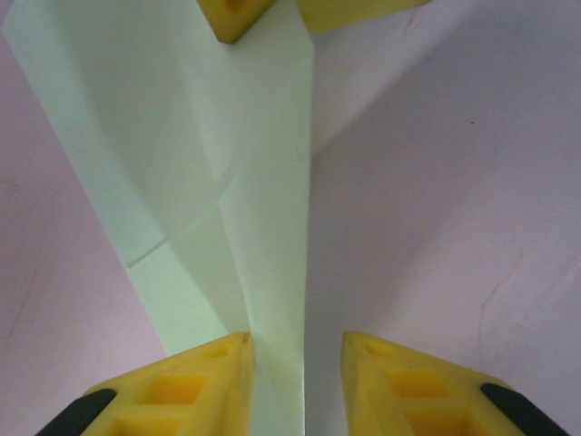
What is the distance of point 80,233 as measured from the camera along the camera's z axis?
0.405 feet

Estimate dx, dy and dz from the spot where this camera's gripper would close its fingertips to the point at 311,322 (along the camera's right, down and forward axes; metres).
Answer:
(0.005, -0.002, 0.017)

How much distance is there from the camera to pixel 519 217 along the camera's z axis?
10.5 centimetres

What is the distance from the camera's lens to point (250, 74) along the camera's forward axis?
0.119 metres

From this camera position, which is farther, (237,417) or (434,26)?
(434,26)

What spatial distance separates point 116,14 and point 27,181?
6.8cm

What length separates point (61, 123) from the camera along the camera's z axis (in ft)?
0.420

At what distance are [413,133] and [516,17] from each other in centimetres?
4.9

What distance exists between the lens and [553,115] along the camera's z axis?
10.7 cm

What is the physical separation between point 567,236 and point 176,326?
122mm

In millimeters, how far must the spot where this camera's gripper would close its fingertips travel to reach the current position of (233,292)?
30

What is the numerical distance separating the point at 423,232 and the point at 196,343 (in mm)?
79

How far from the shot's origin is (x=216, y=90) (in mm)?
120

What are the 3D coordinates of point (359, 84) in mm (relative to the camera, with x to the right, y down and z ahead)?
(22, -43, 115)

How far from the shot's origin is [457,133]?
110 millimetres

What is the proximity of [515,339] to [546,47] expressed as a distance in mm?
89

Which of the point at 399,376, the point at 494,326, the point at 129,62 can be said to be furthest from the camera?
the point at 129,62

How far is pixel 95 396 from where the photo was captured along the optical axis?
0.062 meters

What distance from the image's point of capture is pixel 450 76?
4.40 inches

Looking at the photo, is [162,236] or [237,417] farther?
[162,236]

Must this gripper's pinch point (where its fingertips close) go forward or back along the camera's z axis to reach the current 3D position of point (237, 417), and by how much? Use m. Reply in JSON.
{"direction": "back", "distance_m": 0.019}

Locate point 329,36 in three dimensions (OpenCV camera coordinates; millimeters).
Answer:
(13, -60, 118)

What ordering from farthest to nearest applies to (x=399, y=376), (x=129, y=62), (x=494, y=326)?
(x=129, y=62)
(x=494, y=326)
(x=399, y=376)

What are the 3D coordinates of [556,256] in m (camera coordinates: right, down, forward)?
(0.077, 0.011, 0.103)

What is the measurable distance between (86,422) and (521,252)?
0.114 m

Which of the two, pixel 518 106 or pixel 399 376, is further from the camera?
pixel 518 106

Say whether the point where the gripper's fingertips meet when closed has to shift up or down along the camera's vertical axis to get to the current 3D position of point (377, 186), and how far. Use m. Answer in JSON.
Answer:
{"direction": "up", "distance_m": 0.044}
